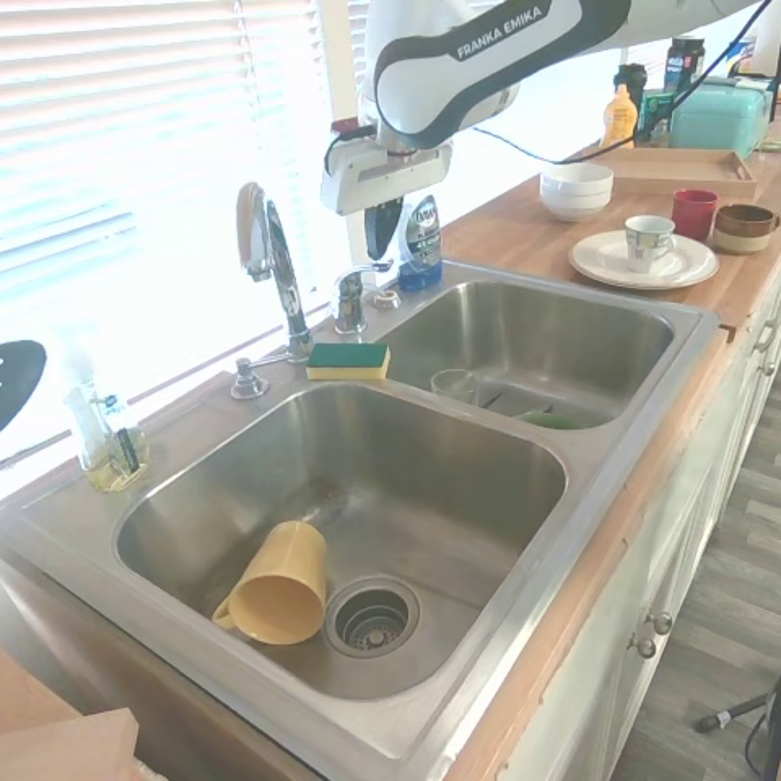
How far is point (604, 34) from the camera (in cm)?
53.0
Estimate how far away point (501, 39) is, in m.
0.551
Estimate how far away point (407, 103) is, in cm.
60.2
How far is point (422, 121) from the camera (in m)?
0.610
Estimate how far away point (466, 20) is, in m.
0.655
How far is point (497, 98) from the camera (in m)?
0.665
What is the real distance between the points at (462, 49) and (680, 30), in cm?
18.7
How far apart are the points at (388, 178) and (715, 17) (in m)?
0.399
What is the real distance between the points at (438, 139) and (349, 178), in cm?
15.8
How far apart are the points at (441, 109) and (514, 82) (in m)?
0.073
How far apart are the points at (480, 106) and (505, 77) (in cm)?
7.8
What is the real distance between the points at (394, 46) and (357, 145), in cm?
15.7
